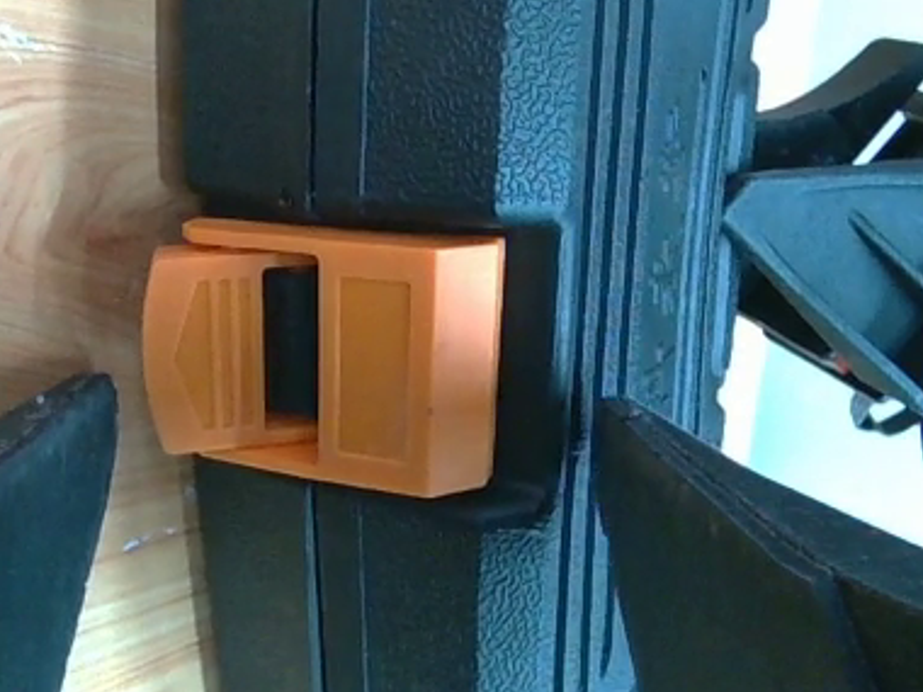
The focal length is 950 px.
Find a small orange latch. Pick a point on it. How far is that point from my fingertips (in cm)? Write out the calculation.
Where the fingertips would meet: at (348, 410), depth ≈ 14.9 cm
Small orange latch: at (411, 302), depth ≈ 13.0 cm
Ahead = object depth - fingertip depth = 13.0 - 14.9 = -1.9 cm
Right of the fingertips ≈ 0.9 cm
Down from the fingertips ≈ -1.7 cm
Total distance = sqrt(ahead^2 + right^2 + down^2) = sqrt((-1.9)^2 + 0.9^2 + (-1.7)^2) = 2.7 cm
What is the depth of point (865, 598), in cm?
7.0
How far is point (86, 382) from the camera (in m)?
0.141
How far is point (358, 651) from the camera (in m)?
0.155
